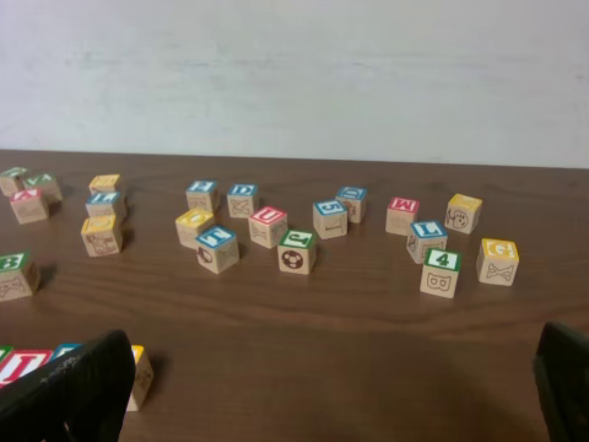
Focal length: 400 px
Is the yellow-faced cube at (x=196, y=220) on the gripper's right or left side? Left
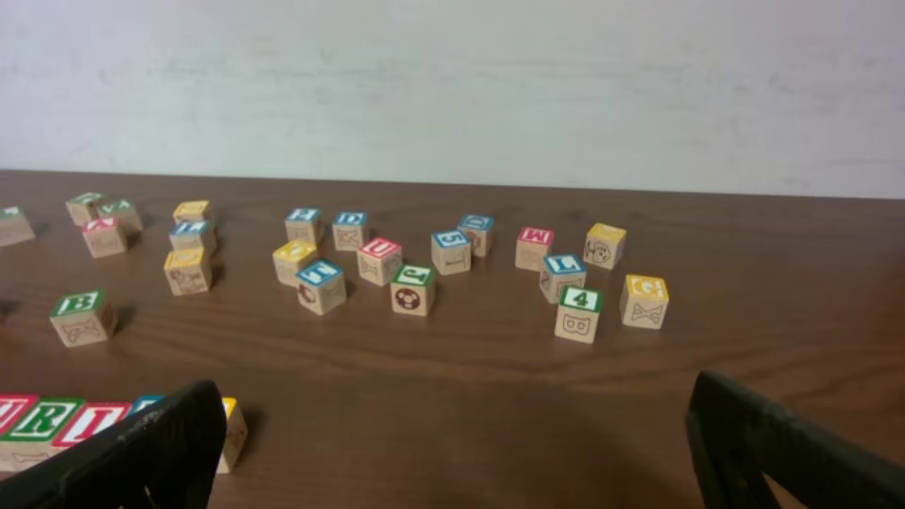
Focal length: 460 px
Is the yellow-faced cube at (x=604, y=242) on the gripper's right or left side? Right
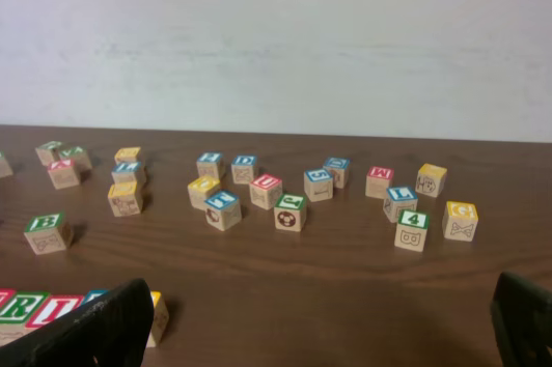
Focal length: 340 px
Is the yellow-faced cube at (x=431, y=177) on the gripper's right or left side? Right
